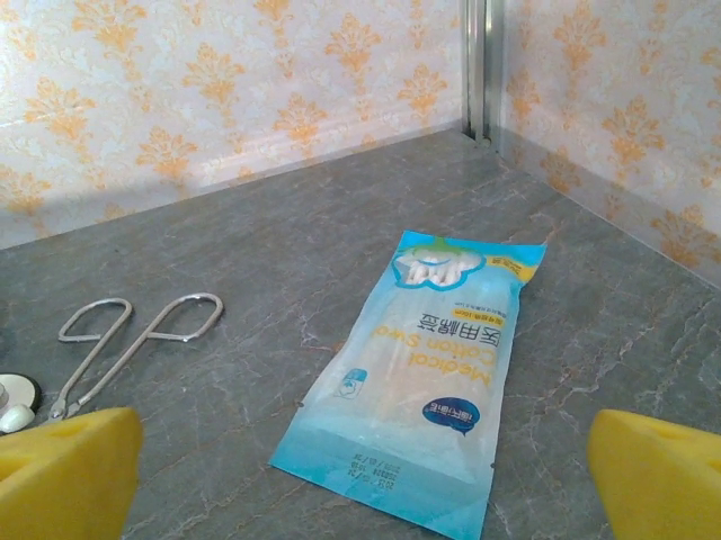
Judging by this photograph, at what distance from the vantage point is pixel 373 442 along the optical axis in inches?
7.47

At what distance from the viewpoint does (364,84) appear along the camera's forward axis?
1.552 feet

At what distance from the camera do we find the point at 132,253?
1.199 ft

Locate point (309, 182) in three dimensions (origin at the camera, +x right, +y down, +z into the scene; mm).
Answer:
(-54, -81, 427)

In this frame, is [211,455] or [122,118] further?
[122,118]

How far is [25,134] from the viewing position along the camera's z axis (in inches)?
15.76

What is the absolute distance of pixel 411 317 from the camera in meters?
0.238

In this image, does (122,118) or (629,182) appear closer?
(629,182)

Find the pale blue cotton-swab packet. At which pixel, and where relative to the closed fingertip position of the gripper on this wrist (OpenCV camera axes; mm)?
[423, 372], offset (27, 16, 117)

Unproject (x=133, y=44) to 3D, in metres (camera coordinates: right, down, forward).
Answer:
(-0.208, -0.199, 0.391)

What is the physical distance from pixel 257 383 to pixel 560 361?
0.513ft

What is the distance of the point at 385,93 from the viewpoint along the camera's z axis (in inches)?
19.10

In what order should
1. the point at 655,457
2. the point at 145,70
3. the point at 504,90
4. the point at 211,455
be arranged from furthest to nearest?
the point at 504,90, the point at 145,70, the point at 211,455, the point at 655,457

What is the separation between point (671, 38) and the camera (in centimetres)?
29.0

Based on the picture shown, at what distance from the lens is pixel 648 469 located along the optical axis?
2.96 inches

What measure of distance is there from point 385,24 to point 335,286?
1.005 feet

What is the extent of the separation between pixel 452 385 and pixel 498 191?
209mm

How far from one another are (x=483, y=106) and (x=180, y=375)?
42.2 centimetres

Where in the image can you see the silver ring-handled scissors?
(136,339)
